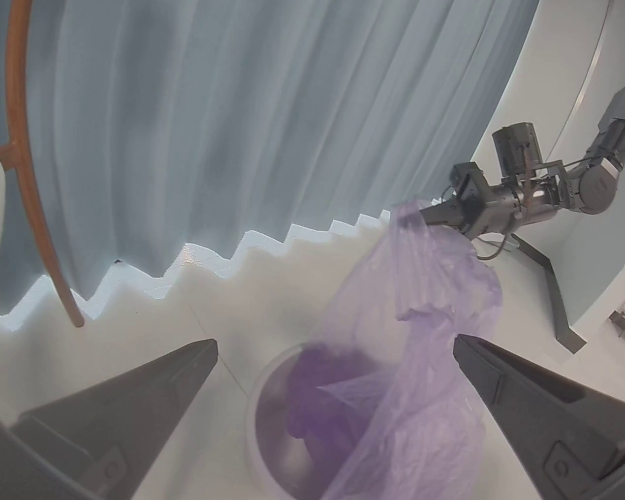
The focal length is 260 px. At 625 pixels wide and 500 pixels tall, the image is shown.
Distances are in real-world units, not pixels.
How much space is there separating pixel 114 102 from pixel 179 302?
0.451 m

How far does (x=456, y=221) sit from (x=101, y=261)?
699mm

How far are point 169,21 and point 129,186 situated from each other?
32.0cm

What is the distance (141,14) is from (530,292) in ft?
6.422

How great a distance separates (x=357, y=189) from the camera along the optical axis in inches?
37.10

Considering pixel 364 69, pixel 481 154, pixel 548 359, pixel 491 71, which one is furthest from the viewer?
pixel 481 154

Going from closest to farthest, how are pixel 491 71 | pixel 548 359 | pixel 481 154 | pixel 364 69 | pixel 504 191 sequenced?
1. pixel 504 191
2. pixel 364 69
3. pixel 548 359
4. pixel 491 71
5. pixel 481 154

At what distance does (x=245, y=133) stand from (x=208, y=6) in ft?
0.861

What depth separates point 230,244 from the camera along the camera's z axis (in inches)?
26.79

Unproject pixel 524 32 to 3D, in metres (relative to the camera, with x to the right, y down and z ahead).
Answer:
(1.504, -1.501, 1.034)

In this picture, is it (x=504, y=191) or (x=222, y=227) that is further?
(x=222, y=227)

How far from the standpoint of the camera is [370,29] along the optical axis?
1.576ft

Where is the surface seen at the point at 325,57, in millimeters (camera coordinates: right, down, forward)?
(25, -464, 511)

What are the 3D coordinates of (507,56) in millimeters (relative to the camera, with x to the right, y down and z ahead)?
(1276, -1234, 1084)

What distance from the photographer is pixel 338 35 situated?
0.478 metres

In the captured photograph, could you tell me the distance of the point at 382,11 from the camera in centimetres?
46.0

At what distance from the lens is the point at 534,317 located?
100.6cm

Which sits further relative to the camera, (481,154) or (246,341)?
(481,154)

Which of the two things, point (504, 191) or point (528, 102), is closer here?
point (504, 191)

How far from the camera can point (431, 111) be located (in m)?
0.922

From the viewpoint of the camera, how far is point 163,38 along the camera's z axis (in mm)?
304

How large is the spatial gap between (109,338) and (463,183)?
0.688 meters

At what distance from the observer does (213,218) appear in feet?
2.110
